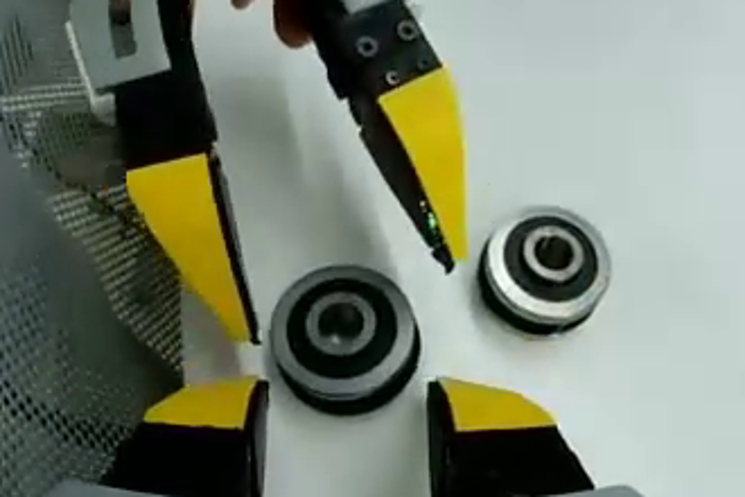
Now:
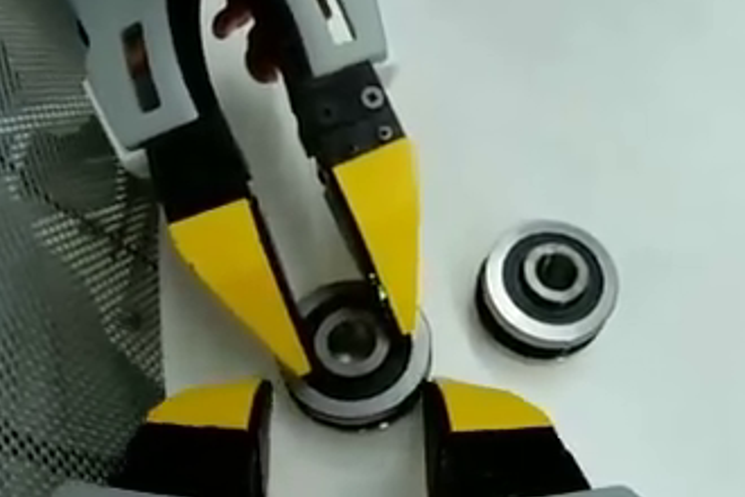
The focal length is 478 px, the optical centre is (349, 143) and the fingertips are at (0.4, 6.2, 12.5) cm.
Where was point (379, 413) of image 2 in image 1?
[371, 390]
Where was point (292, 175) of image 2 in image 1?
[297, 159]
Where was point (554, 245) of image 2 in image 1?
[552, 228]
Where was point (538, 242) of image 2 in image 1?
[537, 225]
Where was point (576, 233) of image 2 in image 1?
[573, 219]
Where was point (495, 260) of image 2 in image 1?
[498, 238]
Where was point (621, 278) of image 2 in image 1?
[615, 262]
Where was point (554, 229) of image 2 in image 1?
[552, 213]
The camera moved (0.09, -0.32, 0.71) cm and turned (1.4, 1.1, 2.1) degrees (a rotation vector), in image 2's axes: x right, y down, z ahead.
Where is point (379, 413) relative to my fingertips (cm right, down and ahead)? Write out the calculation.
Same point in image 1: (371, 390)
Lens distortion: too large to triangulate
Depth ≈ 10.7 cm
Right of the camera ≈ 0.8 cm
Down from the camera ≈ 6.8 cm
Offset = (right, down, depth) − fingertips = (0.8, 6.8, 10.7) − (0.4, 6.2, 12.5) = (0.4, 0.6, -1.8) cm
Would the fingertips close on that exact spot? yes
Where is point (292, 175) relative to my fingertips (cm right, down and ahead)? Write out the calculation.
Same point in image 1: (297, 159)
Lens distortion: small
Without the rotation = (297, 159) rotated by (-1.4, -1.1, -2.1) degrees = (288, 173)
Disparity in x = 288 − 292 = -4 px, too small to triangulate
Depth ≈ 19.0 cm
Right of the camera = (x − centre x) × depth ÷ focal length = (292 − 349) × 19.0 ÷ 478 = -2.3 cm
Down from the camera = (y − centre y) × depth ÷ focal length = (175 − 143) × 19.0 ÷ 478 = 1.3 cm
Offset = (right, down, depth) − fingertips = (-2.3, 1.3, 19.0) − (0.4, 6.2, 12.5) = (-2.7, -4.9, 6.5) cm
Would the fingertips close on that exact spot? no
